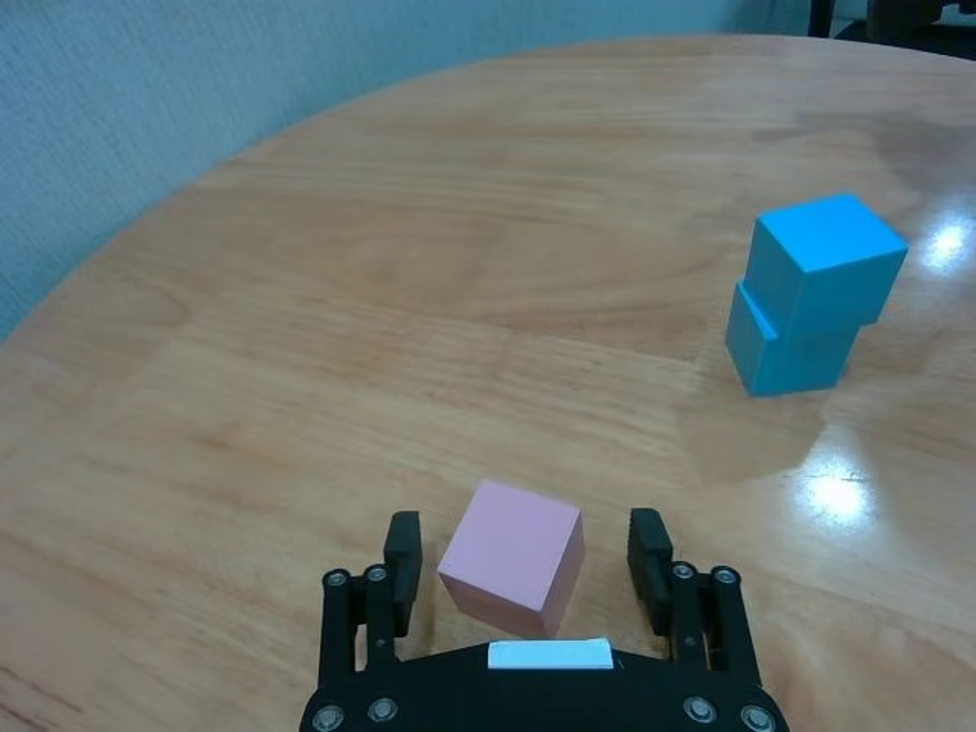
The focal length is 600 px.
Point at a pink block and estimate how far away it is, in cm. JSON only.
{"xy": [513, 557], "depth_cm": 15.6}
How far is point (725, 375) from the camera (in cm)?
22.1
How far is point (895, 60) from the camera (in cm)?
35.1
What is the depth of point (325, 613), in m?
0.134
